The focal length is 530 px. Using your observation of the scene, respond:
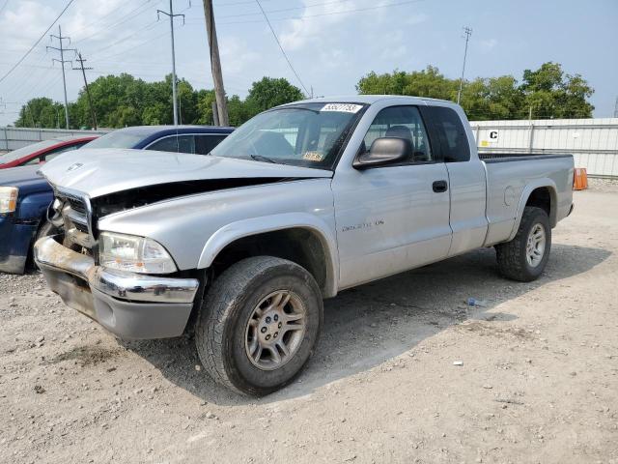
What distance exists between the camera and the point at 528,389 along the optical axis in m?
3.39

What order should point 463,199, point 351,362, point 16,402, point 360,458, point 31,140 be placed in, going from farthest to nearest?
point 31,140
point 463,199
point 351,362
point 16,402
point 360,458

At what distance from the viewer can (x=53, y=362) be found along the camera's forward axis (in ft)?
12.3

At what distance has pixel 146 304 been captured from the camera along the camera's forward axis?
2816 mm

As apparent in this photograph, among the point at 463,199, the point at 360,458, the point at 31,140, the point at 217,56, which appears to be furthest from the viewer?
the point at 31,140

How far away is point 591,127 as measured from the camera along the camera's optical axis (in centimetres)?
1977

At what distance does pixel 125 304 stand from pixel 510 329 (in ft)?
10.3

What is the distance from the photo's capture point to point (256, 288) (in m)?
3.10

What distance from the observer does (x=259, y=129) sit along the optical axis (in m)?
4.44

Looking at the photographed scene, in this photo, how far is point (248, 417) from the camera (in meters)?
3.08

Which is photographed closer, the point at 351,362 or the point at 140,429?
the point at 140,429

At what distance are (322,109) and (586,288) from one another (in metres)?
3.58

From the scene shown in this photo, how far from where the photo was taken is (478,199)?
191 inches

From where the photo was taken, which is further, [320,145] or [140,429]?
[320,145]

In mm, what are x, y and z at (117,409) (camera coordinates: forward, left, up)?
(3162, 1154, -1067)

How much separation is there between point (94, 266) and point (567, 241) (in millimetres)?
7430

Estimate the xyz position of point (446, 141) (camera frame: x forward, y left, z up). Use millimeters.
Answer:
(4680, -1226, 804)

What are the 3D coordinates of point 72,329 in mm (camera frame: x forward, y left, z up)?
(4371, 1965, -808)

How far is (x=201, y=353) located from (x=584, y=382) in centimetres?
252

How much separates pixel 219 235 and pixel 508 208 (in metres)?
3.42

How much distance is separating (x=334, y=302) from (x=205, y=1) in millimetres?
11500

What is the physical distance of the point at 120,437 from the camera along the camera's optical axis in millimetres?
2875
